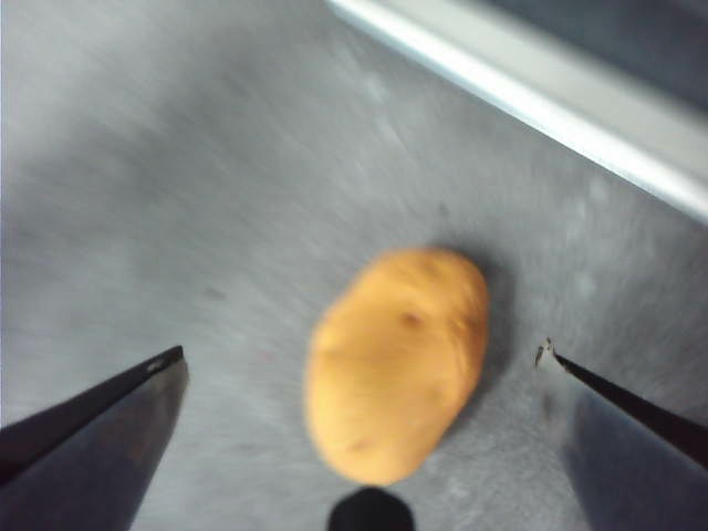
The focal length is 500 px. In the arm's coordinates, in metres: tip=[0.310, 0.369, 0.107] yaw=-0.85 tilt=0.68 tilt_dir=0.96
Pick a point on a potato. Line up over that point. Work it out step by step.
Potato: pixel (398, 358)
Spot straight below the gripper: (384, 372)
Offset right in the image ≈ 0.005 m
Offset up in the image ≈ 0.005 m
Image right, in the arm's axes = (cos(yaw), sin(yaw)) = (cos(-0.85), sin(-0.85)) = (0.660, -0.751)
Image up, in the arm's axes = (-sin(yaw), cos(yaw)) = (0.751, 0.660)
Move = offset right × image right + offset up × image up = 0.005 × (0.660, -0.751) + 0.005 × (0.751, 0.660) = (0.007, 0.000) m
Goal = tip + move = (0.310, 0.369) + (0.007, 0.000) = (0.317, 0.369) m
Length of the move = √(0.007² + 0.000²) = 0.007 m
Already lined up (within 0.02 m)? 0.007 < 0.02, so yes
